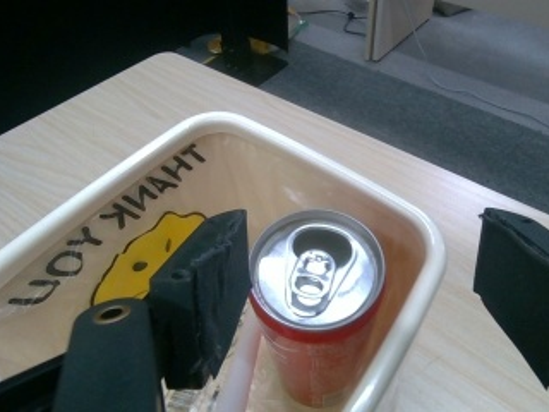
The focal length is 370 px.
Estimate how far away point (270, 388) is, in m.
0.25
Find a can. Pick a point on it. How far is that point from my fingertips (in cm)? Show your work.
Where the fingertips would meet: pixel (358, 227), depth ≈ 11.2 cm
Can: pixel (314, 261), depth ≈ 15.0 cm
Forward = object depth − fingertip depth = 15.0 − 11.2 = 3.8 cm
Right of the fingertips ≈ -1.4 cm
Down from the fingertips ≈ 1.6 cm
Straight-line distance = √(forward² + right² + down²) = √(3.8² + (-1.4)² + 1.6²) = 4.4 cm
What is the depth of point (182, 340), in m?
0.07
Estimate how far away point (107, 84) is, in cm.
49.1
